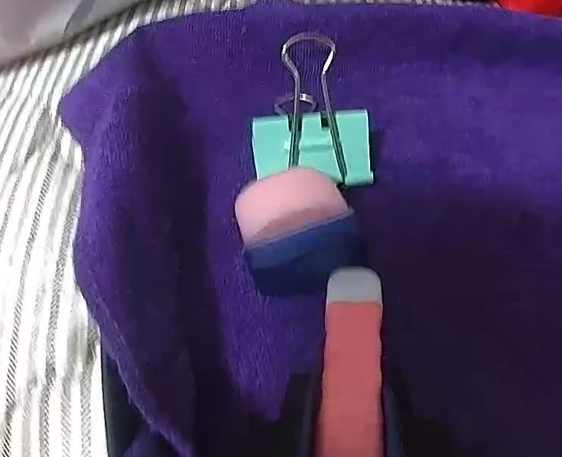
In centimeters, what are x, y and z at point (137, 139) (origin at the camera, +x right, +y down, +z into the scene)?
(-4.7, -2.9, 14.5)

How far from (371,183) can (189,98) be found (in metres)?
0.079

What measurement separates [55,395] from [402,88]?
0.604 ft

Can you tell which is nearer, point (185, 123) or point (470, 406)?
point (470, 406)

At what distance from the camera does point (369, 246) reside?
0.153m

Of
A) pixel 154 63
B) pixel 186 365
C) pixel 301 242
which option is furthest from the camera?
pixel 154 63

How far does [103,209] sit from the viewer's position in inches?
4.91

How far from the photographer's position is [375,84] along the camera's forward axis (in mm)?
196

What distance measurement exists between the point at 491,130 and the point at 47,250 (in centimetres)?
18.9

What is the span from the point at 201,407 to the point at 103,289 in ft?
0.133

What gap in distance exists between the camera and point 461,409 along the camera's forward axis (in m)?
0.121

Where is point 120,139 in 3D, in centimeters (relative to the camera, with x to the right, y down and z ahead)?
(-5.2, -2.9, 14.1)

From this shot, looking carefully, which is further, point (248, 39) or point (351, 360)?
point (248, 39)

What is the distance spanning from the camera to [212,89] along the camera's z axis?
182 mm

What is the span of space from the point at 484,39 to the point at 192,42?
134mm

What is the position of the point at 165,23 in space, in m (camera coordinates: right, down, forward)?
(-0.050, -0.085, 0.177)

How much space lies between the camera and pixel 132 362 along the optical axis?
100 millimetres

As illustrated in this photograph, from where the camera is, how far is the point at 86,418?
0.416ft

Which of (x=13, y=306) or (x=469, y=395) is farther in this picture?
(x=13, y=306)

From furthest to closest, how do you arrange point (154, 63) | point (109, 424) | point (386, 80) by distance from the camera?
1. point (386, 80)
2. point (154, 63)
3. point (109, 424)

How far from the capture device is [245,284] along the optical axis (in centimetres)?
14.6

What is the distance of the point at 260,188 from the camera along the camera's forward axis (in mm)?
145

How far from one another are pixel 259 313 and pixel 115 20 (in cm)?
20.8
